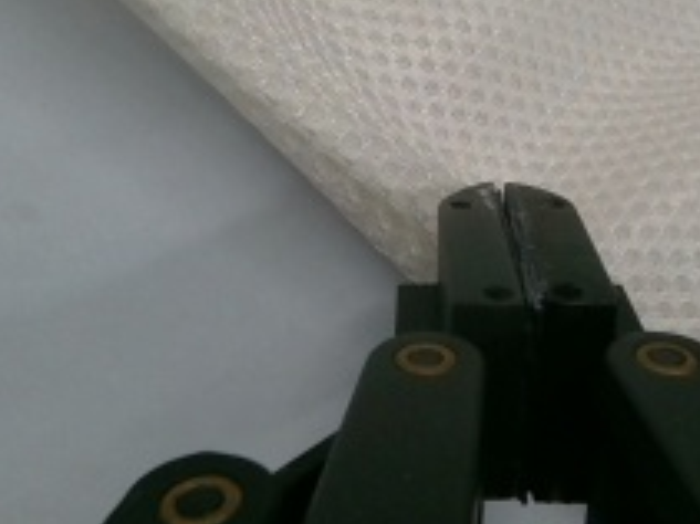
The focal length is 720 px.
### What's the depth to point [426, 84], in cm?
It's about 13.8 centimeters away.

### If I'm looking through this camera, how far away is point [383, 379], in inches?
That's 2.8 inches.

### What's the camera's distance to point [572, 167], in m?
It's 0.140 meters away.

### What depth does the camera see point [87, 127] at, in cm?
Roughly 14.1 centimeters.

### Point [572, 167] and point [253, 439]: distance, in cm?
Roughly 8.0 centimeters in a straight line.

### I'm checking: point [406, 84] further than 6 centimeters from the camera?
yes

